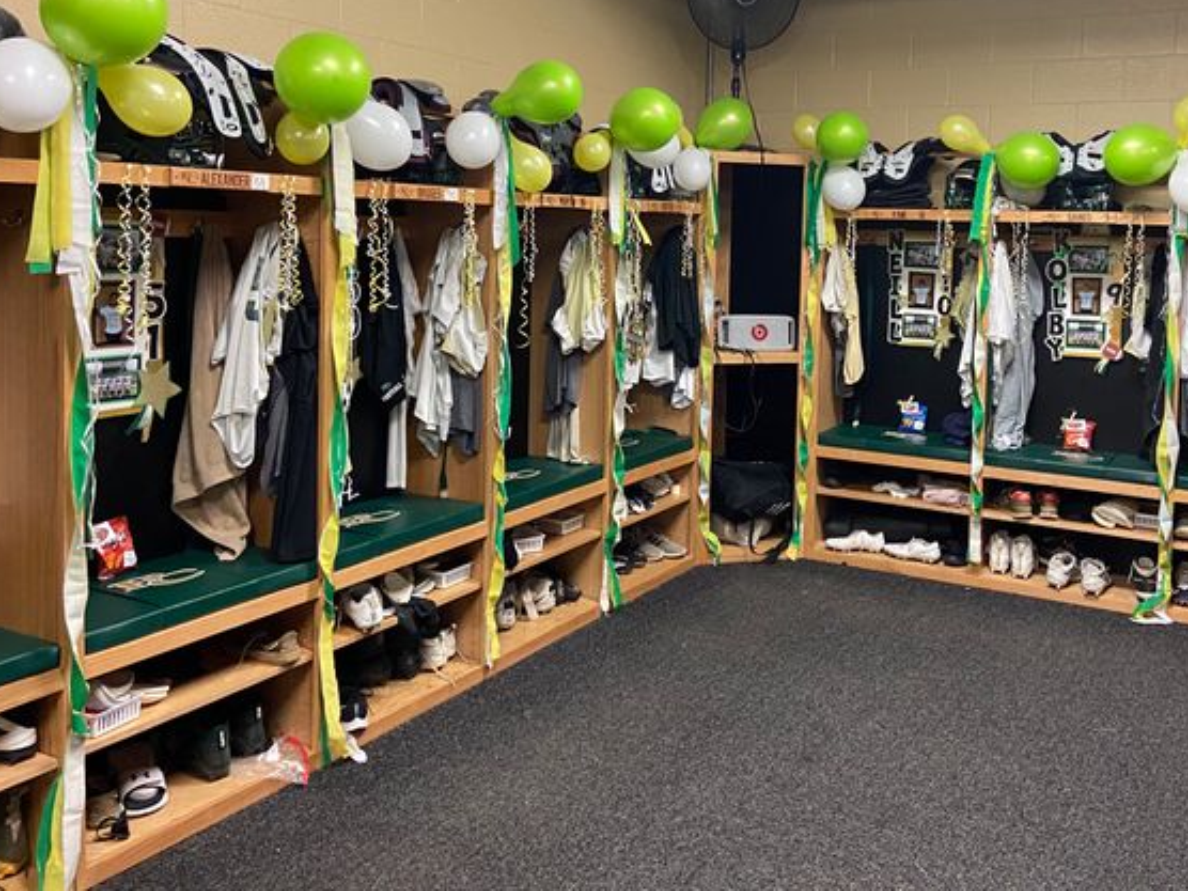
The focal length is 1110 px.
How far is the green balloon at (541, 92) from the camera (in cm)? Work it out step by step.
Edge pixels: (506, 92), (584, 92)
Physical size ≈ 25.5 cm
Apparent size = 584 - 506 = 78 px
Depth = focal length · physical size / apparent size = 1110 · 25.5 / 78 = 362.9 cm
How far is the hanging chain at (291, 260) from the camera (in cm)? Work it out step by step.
Edge pixels: (291, 193), (290, 311)
Physical size ≈ 33.2 cm
Apparent size = √((291 - 290)² + (311 - 193)²) = 118 px
Depth = focal length · physical size / apparent size = 1110 · 33.2 / 118 = 312.3 cm
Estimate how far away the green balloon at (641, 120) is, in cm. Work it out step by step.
Edge pixels: (609, 120), (683, 120)
Physical size ≈ 27.5 cm
Apparent size = 683 - 609 = 74 px
Depth = focal length · physical size / apparent size = 1110 · 27.5 / 74 = 412.5 cm
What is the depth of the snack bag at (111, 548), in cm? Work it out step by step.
Edge pixels: (105, 520), (118, 576)
Physical size ≈ 15.5 cm
Apparent size = √((118 - 105)² + (576 - 520)²) = 57 px
Depth = focal length · physical size / apparent size = 1110 · 15.5 / 57 = 301.8 cm
